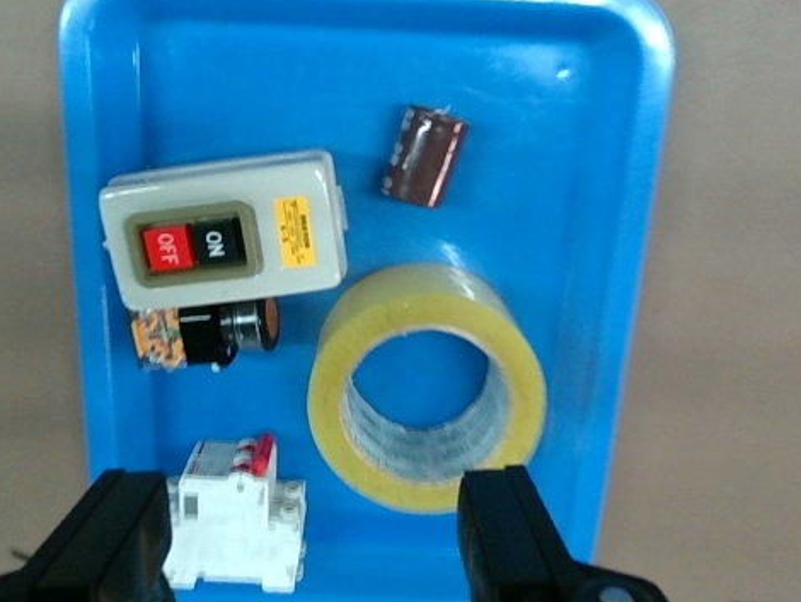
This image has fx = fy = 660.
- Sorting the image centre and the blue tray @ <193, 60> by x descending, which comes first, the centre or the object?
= the centre
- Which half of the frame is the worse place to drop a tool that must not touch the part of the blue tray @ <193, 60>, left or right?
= left
